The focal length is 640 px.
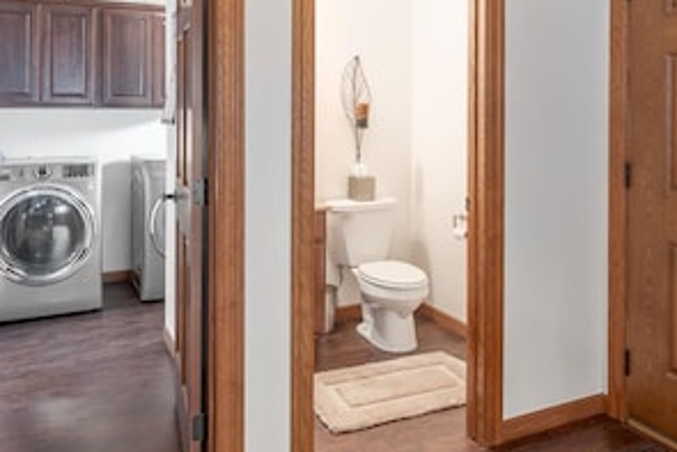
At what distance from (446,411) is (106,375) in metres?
1.70

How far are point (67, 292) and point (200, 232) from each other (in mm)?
2503

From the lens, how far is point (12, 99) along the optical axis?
4.26 meters

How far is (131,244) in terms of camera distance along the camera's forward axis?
506cm

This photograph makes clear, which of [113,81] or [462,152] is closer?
[462,152]

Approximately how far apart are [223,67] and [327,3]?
87.5 inches

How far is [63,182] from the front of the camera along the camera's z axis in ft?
13.7

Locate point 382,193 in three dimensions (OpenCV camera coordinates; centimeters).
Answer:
(29, -23, 427)

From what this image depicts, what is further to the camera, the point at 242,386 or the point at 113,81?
the point at 113,81

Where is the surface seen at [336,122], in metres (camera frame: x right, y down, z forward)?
(-0.01, -0.69, 4.10)

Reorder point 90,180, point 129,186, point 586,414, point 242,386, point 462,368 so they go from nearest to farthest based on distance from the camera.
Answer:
point 242,386
point 586,414
point 462,368
point 90,180
point 129,186

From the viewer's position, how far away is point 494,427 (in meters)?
2.62

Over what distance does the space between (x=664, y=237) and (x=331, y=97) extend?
2213 mm

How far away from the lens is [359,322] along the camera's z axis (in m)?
4.14

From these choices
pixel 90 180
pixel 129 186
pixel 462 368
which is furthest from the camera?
pixel 129 186

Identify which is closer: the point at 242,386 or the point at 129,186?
the point at 242,386

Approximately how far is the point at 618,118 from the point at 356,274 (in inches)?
64.6

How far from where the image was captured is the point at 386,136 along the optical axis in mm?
4238

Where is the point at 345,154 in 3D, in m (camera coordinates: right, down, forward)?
(0.05, -0.48, 4.15)

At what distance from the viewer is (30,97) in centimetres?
431

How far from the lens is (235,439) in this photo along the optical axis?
2.14 meters

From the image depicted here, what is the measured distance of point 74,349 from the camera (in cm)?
371

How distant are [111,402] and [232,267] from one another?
4.49 feet
